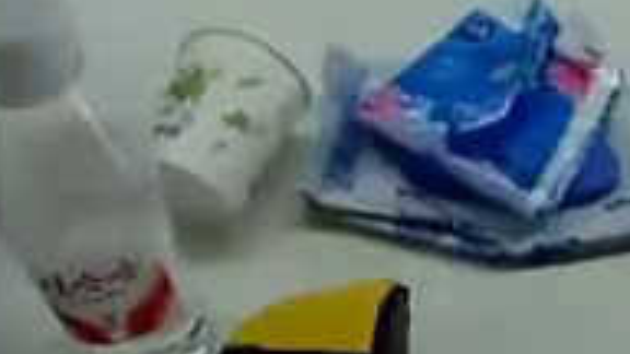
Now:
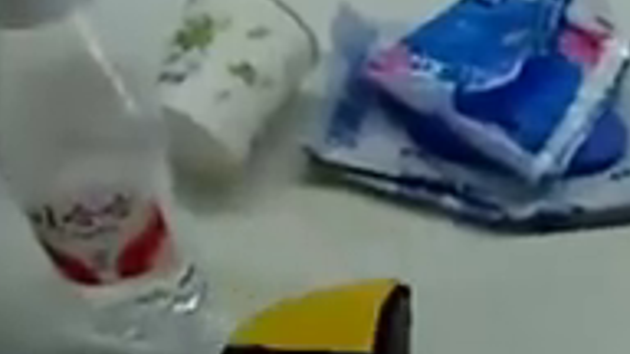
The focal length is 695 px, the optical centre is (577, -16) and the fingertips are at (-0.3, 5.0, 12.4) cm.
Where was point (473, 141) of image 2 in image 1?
[467, 179]
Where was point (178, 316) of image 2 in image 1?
out of view
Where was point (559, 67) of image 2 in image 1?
[549, 99]
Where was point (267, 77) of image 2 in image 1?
[261, 124]
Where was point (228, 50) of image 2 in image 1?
[220, 100]
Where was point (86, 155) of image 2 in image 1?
[88, 215]
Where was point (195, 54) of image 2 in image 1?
[188, 105]
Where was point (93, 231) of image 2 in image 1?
[102, 295]
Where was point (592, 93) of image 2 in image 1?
[583, 123]
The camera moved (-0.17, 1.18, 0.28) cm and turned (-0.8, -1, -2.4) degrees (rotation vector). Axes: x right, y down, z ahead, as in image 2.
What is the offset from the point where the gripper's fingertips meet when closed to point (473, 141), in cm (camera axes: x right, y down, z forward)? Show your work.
In image 1: (467, 179)
Lens distortion: too large to triangulate
Estimated depth: about 30.5 cm
Right of the camera: about -4.7 cm
Down from the camera: about 7.1 cm
Offset = (right, down, depth) - fingertips = (-4.7, 7.1, 30.5) - (-0.3, 5.0, 12.4) = (-4.4, 2.1, 18.1) cm
Between the fingers? no
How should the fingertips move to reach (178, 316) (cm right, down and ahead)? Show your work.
In image 1: out of view, so can't triangulate
Estimated depth: about 20.3 cm
Right of the camera: about -14.7 cm
Down from the camera: about 12.2 cm
Offset = (right, down, depth) - fingertips = (-14.7, 12.2, 20.3) - (-0.3, 5.0, 12.4) = (-14.4, 7.2, 7.9) cm
Between the fingers? no
